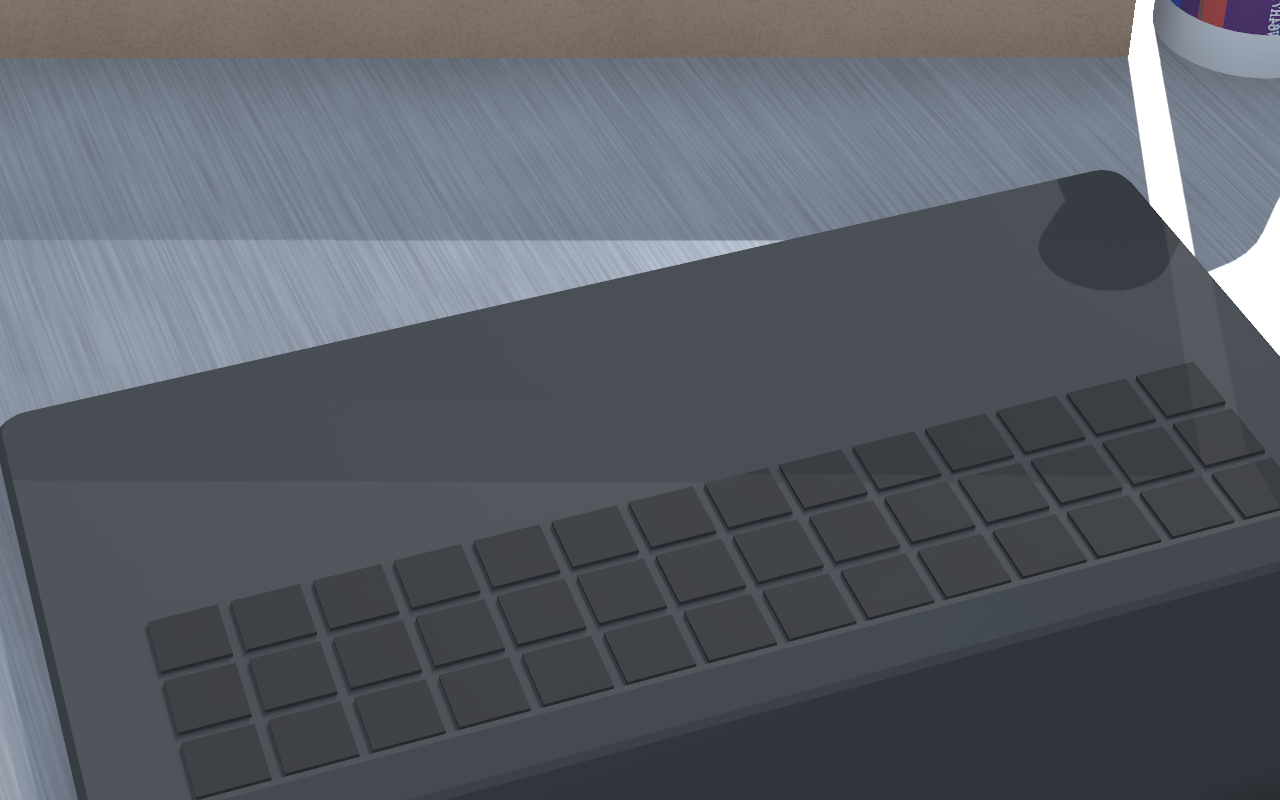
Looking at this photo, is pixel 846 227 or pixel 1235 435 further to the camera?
pixel 846 227

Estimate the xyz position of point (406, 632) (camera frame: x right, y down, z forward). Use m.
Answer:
(-0.052, 0.052, 0.556)

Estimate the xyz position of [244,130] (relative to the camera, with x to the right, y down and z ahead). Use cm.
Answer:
(-11.5, -7.8, 72.8)

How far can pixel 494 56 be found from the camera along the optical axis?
0.755 m

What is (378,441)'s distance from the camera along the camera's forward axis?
60.6 cm

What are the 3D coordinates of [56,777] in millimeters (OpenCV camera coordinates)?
(-127, 82, 542)

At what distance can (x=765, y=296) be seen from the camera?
25.45 inches

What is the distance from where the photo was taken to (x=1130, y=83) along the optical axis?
0.740 meters

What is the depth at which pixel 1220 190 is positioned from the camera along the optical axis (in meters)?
0.699

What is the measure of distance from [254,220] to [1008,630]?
410 millimetres

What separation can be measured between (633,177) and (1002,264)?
113mm

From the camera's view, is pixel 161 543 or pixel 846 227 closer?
pixel 161 543

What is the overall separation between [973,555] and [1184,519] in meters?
0.051

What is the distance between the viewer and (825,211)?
694mm

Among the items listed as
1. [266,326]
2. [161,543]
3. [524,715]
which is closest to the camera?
[524,715]

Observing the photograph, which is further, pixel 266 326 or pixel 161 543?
pixel 266 326

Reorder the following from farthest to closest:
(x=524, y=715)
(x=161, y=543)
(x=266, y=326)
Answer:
1. (x=266, y=326)
2. (x=161, y=543)
3. (x=524, y=715)

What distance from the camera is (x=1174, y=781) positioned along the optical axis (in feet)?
1.517

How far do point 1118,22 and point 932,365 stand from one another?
172 millimetres

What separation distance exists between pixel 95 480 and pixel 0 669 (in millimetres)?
54

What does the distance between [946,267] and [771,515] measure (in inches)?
4.21

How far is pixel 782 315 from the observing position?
2.101 feet

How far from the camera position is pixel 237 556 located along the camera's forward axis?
1.890 ft
